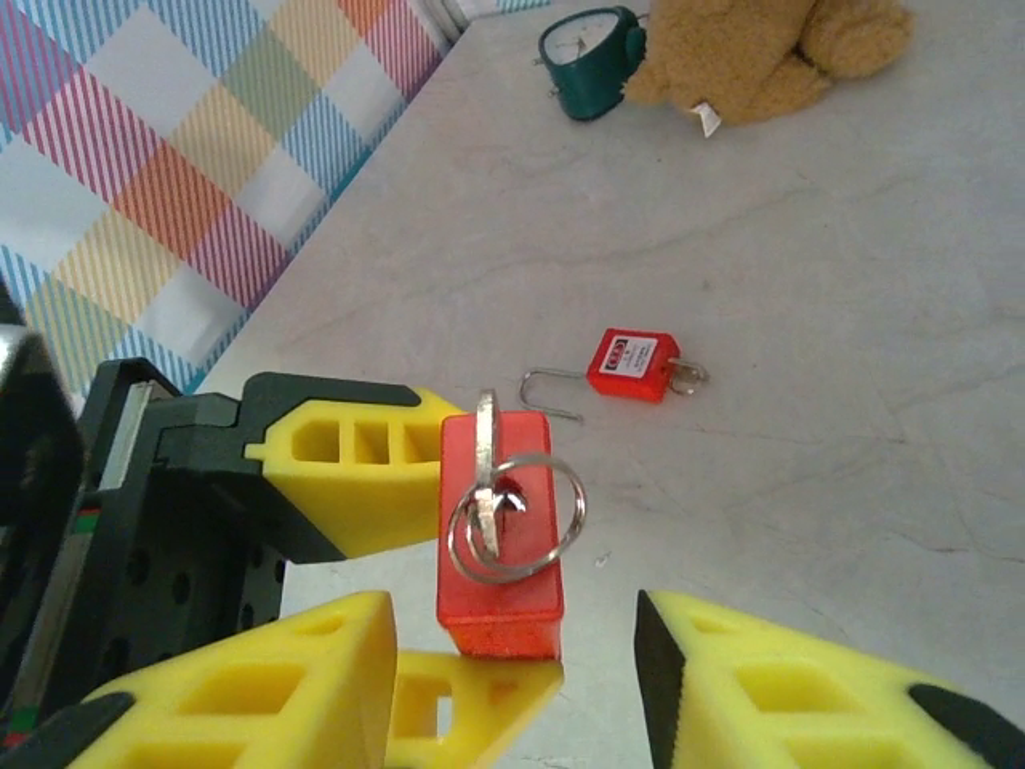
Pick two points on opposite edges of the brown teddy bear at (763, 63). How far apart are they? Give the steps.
True size ≈ 16.1 cm
Opposite edges: (643, 63), (892, 63)
Apparent size = 892 - 643 = 249 px
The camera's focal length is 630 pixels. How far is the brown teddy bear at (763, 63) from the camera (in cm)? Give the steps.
Distance from the camera = focal length × true size / apparent size = 630 × 16.1 / 249 = 40.7 cm
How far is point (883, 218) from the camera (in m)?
0.37
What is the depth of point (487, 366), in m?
0.47
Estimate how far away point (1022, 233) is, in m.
0.32
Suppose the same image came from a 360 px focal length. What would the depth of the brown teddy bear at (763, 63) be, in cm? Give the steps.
Distance from the camera = focal length × true size / apparent size = 360 × 16.1 / 249 = 23.3 cm
